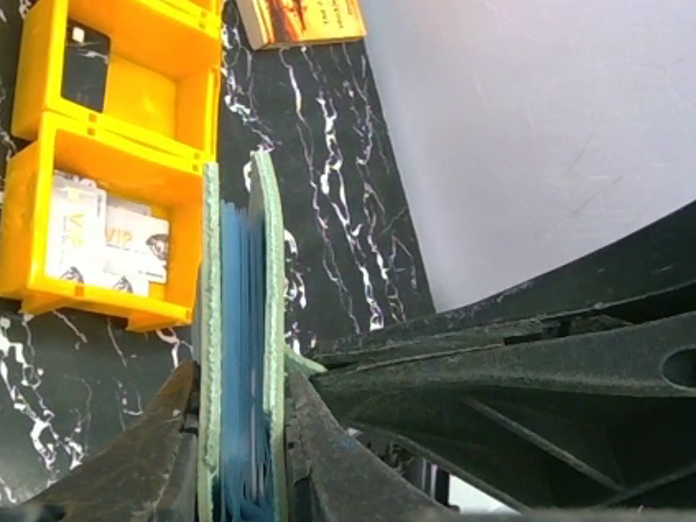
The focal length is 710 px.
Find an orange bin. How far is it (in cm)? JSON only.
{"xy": [148, 177], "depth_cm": 54.2}
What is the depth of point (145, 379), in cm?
57.0
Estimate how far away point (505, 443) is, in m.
0.176
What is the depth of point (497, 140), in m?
0.790
